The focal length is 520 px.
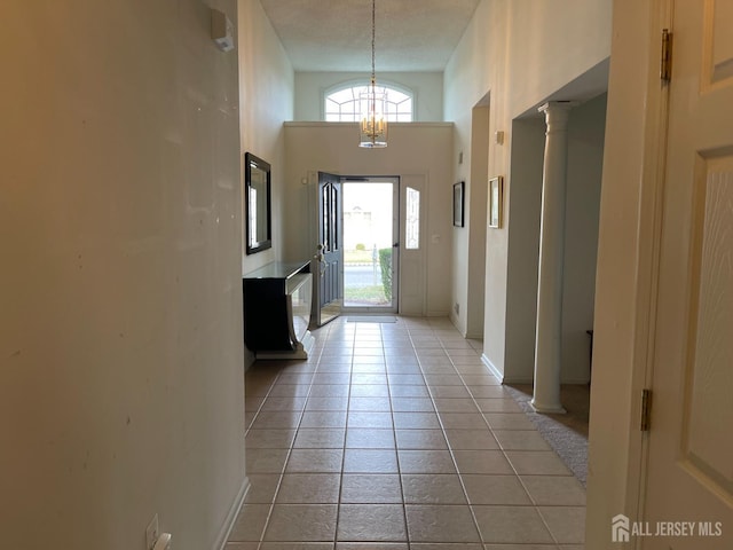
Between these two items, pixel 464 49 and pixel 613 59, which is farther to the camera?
pixel 464 49

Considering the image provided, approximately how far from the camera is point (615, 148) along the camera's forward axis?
150 centimetres

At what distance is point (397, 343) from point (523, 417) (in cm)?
227

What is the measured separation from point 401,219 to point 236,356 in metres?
5.18

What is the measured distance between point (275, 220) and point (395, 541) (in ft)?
14.6

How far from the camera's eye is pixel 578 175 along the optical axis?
407 cm

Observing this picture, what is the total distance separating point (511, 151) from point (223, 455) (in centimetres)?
314

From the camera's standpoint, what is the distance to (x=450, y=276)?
7.12 metres

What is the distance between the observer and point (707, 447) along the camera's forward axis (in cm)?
105

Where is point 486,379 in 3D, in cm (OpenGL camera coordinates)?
(103, -90, -445)

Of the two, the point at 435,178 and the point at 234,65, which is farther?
the point at 435,178

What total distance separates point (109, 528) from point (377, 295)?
684cm

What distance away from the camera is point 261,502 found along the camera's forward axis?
8.30 ft

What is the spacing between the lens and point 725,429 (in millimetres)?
998

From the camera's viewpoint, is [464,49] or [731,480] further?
[464,49]

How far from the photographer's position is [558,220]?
3.61 meters

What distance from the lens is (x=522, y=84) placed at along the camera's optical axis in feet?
12.6

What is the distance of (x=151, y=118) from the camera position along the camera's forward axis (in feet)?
4.87

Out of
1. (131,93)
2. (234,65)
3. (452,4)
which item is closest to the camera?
(131,93)

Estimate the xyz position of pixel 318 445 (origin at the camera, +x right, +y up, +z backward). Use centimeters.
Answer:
(-29, -104, -316)

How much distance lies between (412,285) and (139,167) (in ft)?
20.0

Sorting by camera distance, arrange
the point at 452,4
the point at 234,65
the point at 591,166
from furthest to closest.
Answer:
the point at 452,4
the point at 591,166
the point at 234,65

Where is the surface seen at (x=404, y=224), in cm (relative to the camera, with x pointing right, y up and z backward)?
(54, 72, -735)
